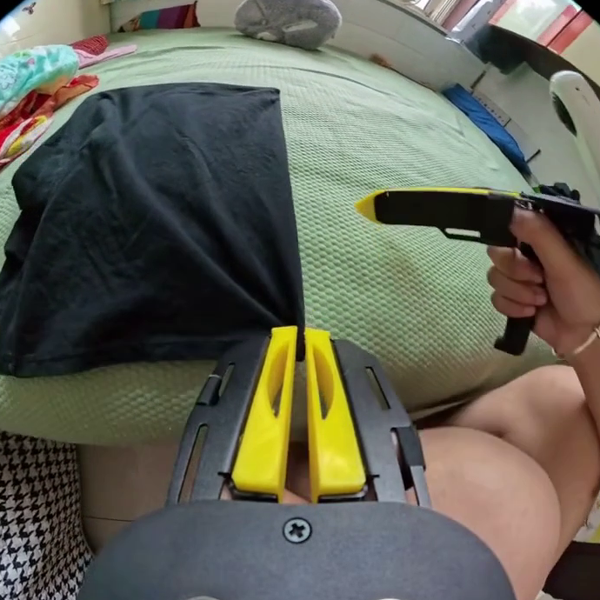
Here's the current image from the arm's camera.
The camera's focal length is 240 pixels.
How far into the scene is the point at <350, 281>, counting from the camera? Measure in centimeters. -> 21.2
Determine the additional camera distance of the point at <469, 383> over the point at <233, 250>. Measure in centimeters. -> 7.3
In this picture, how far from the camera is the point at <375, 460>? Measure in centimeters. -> 6.0
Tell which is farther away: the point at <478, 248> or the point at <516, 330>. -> point at <478, 248>
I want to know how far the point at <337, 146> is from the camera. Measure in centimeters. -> 29.1
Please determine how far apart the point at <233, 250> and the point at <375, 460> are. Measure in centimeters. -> 16.8
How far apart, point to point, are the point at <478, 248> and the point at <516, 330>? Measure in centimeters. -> 16.3
